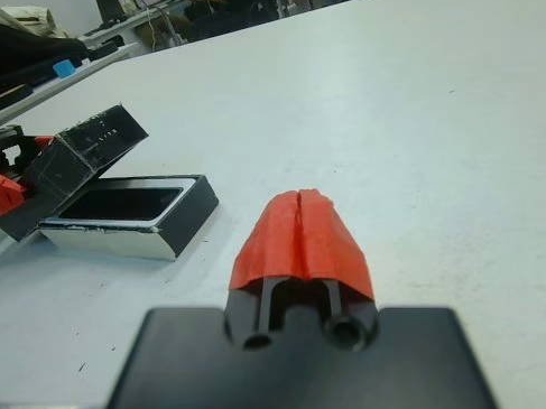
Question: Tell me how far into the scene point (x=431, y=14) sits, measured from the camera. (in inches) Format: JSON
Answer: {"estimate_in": 15.1}

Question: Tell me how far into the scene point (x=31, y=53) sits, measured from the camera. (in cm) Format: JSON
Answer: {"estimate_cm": 112.6}

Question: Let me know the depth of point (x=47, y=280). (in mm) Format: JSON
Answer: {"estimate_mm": 204}

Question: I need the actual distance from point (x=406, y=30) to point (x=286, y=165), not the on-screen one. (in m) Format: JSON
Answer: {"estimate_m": 0.252}

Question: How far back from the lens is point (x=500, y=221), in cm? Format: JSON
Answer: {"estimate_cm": 12.8}

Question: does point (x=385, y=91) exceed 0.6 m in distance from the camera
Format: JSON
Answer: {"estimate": false}

